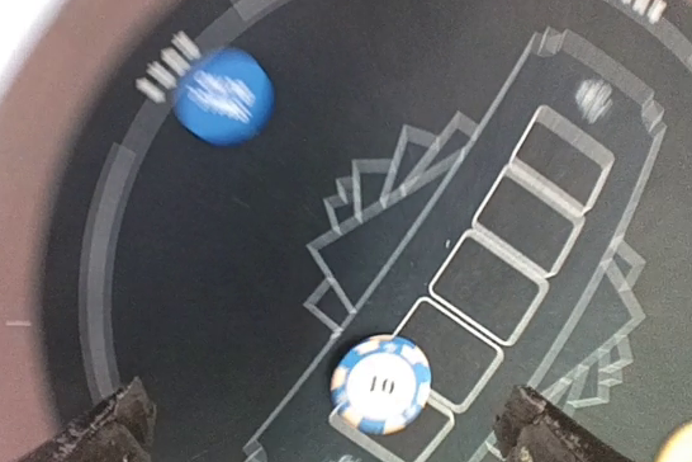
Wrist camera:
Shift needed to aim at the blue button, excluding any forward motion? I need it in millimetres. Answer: left by 54mm; up by 43mm
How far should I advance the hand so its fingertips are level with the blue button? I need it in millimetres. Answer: about 154mm
